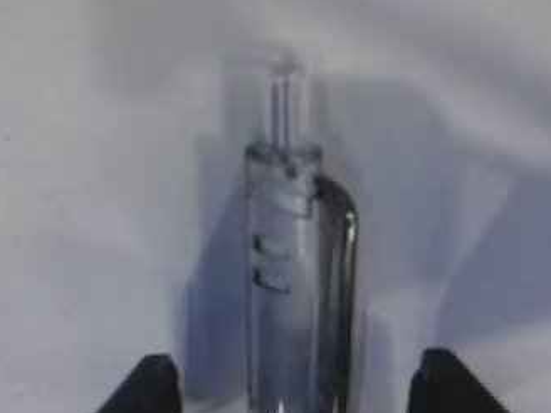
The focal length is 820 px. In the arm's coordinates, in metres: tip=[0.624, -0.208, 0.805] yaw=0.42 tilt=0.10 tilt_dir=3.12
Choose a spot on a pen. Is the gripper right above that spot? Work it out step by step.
Pen: at (301, 214)
Where the gripper would land: (287, 375)
Gap right in the picture ≈ 0.002 m
Gap up in the picture ≈ 0.026 m
Picture right, in the arm's axes = (cos(yaw), sin(yaw)) = (cos(0.42), sin(0.42)) = (0.913, 0.408)
Picture up, in the arm's axes = (-sin(yaw), cos(yaw)) = (-0.408, 0.913)
Move = gap right · picture right + gap up · picture up = 0.002 · (0.913, 0.408) + 0.026 · (-0.408, 0.913) = (-0.009, 0.025) m
Goal = tip + move = (0.624, -0.208) + (-0.009, 0.025) = (0.615, -0.183) m
Length of the move = √((-0.009)² + 0.025²) = 0.027 m
Lined up (within 0.02 m)? 0.027 ≥ 0.02, so no
